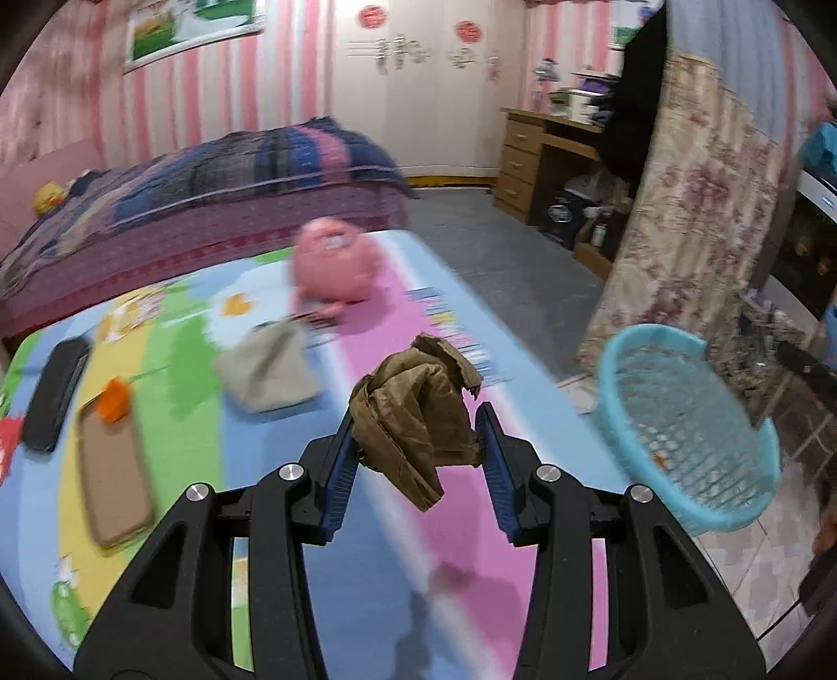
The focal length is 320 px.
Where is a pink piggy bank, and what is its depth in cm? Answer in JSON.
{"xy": [335, 258], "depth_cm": 27.4}
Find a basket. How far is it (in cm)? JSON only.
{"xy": [667, 416], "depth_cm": 33.0}
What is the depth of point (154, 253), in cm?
77.2
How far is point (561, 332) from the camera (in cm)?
110.2
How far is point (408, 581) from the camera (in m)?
0.137
